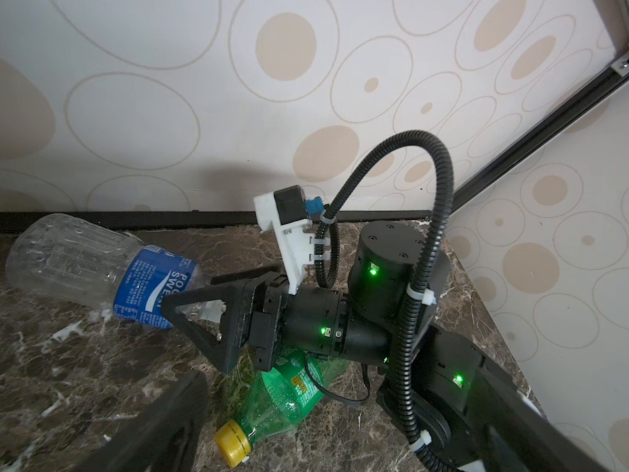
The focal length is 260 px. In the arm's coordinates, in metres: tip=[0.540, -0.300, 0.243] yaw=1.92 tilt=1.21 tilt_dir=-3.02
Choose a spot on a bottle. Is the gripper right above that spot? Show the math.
Bottle: pixel (86, 264)
Going straight down, the gripper lands at: (218, 433)
Error right in the picture ≈ -0.138 m
Error up in the picture ≈ 0.104 m
Picture right, in the arm's axes = (cos(yaw), sin(yaw)) = (cos(1.92), sin(1.92)) = (-0.342, 0.940)
Picture up, in the arm's axes = (-sin(yaw), cos(yaw)) = (-0.940, -0.342)
Move = error right × picture right + error up × picture up = -0.138 × (-0.342, 0.940) + 0.104 × (-0.940, -0.342) = (-0.051, -0.165) m
New position = tip + move = (0.540, -0.300) + (-0.051, -0.165) = (0.489, -0.465) m
Distance to move = √((-0.051)² + (-0.165)²) = 0.173 m
Lined up (within 0.02 m)? 0.173 ≥ 0.02, so no
